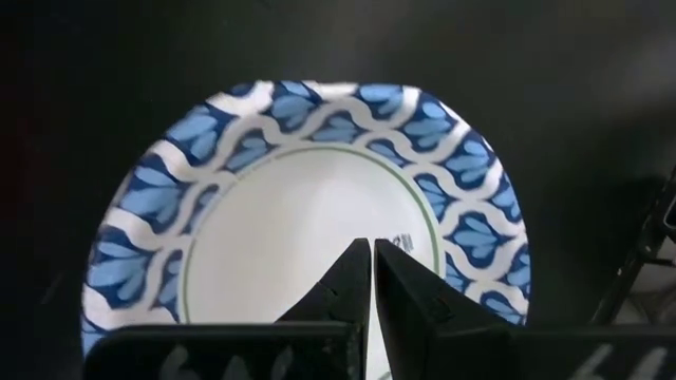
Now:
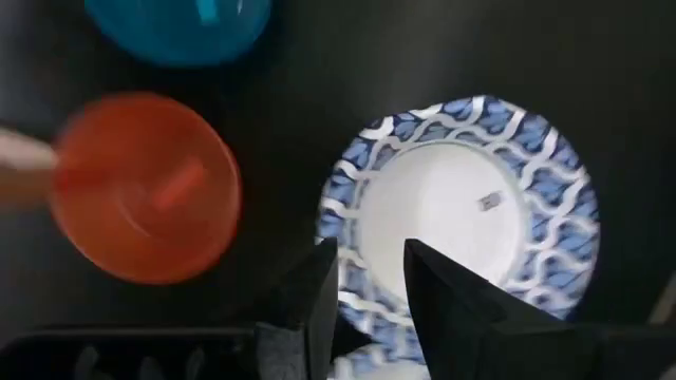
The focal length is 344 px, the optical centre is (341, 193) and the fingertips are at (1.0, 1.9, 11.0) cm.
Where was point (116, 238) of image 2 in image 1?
out of view
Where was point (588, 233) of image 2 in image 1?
[519, 311]
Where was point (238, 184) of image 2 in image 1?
out of view
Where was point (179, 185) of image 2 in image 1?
out of view
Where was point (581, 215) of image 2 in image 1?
[513, 286]
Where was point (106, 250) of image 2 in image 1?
out of view
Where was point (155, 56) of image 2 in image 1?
out of view
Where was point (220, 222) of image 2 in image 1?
out of view
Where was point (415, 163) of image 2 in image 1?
[300, 176]
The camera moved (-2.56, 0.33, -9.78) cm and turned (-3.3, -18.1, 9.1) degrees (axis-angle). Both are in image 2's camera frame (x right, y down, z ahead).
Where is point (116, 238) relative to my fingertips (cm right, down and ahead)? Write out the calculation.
Match in image 1: out of view, so can't triangulate
Depth: about 26.6 cm
Right of the camera: about -17.6 cm
Down from the camera: about 3.5 cm
Offset = (right, down, depth) - fingertips = (-17.6, 3.5, 26.6) - (1.0, 1.9, 11.0) = (-18.6, 1.6, 15.6) cm
Would the fingertips close on that exact spot? no
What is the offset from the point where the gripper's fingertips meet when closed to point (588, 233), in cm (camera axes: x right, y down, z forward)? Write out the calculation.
Match in image 1: (519, 311)
Lens distortion: small
Without the rotation = (519, 311) rotated by (3.3, 18.1, -9.1) degrees = (706, 271)
Parallax in x = 706 - 588 = 118 px
Pixels from centre = 706 - 341 = 365 px
Depth = (focal length * move right - pixels from centre * move ahead) / parallax = (344 * (-2.56) - 365 * (-9.78)) / 118 = (-880.64 - (-3569.7)) / 118 = 2689.06 / 118 = 22.8 cm
Right of the camera: about 16.7 cm
Down from the camera: about 2.7 cm
Offset = (right, down, depth) - fingertips = (16.7, 2.7, 22.8) - (1.0, 1.9, 11.0) = (15.7, 0.8, 11.8) cm
Would the fingertips close on that exact spot? no
